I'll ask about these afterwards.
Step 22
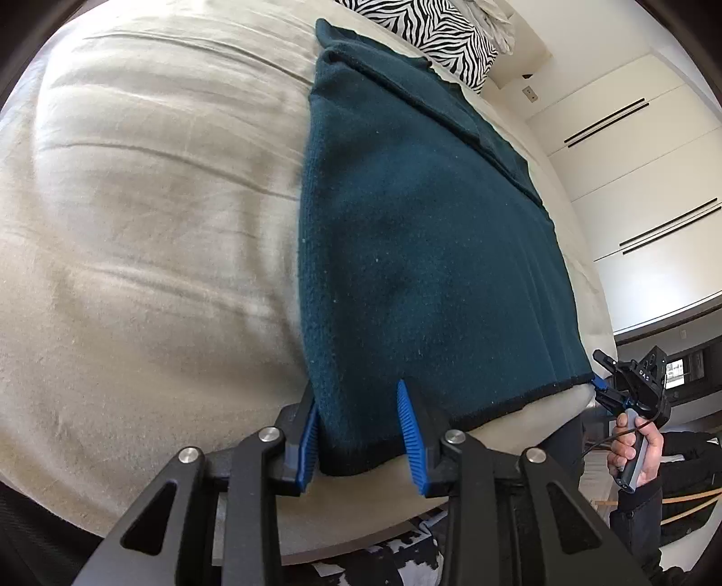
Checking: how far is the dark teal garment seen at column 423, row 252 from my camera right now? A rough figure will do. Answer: 0.16 m.
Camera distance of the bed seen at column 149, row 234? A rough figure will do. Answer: 0.08 m.
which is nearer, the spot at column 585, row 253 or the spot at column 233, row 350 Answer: The spot at column 233, row 350.
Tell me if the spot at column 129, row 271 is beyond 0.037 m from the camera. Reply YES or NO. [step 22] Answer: YES.
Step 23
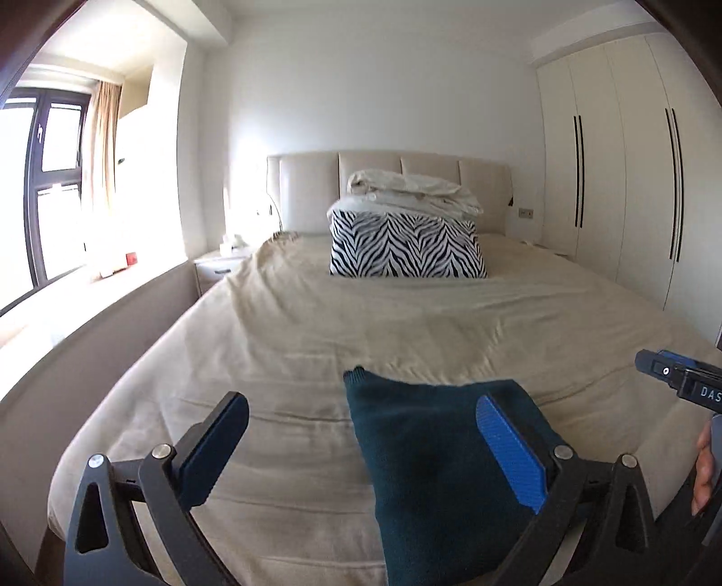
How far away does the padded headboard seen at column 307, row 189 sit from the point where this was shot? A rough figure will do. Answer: 1.77 m.
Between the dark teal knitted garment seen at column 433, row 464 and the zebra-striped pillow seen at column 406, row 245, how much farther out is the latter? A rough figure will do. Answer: 0.74 m.
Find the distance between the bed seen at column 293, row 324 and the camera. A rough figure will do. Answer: 0.61 m.
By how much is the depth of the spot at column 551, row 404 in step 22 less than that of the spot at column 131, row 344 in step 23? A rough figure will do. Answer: 0.79 m.
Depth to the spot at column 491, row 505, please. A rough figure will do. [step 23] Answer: 0.19 m.
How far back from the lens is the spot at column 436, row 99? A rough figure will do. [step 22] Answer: 0.28 m.
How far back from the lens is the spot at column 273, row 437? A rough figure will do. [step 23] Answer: 0.31 m.
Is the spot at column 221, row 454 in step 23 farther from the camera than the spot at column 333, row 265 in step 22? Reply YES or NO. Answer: NO.
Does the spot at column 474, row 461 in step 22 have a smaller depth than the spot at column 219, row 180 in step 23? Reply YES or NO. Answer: YES.
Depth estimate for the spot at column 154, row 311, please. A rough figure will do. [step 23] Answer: 1.25 m.
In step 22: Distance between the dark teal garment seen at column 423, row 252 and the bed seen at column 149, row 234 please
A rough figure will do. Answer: 0.15 m.
